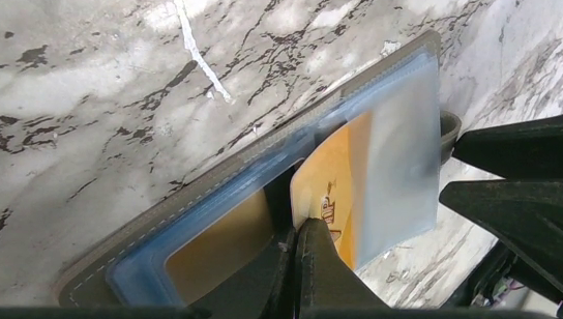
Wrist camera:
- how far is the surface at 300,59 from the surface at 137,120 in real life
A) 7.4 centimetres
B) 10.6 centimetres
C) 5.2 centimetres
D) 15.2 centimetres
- C)
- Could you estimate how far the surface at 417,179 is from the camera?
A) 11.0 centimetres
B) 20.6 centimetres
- B)
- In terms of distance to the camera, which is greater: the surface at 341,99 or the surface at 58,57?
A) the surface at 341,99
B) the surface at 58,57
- A)
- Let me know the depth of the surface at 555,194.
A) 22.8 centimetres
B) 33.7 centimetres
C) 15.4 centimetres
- C)
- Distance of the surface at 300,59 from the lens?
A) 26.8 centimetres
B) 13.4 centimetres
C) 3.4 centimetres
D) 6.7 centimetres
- B)
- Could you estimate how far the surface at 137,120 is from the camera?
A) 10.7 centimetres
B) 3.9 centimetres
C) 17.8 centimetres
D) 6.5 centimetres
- A)
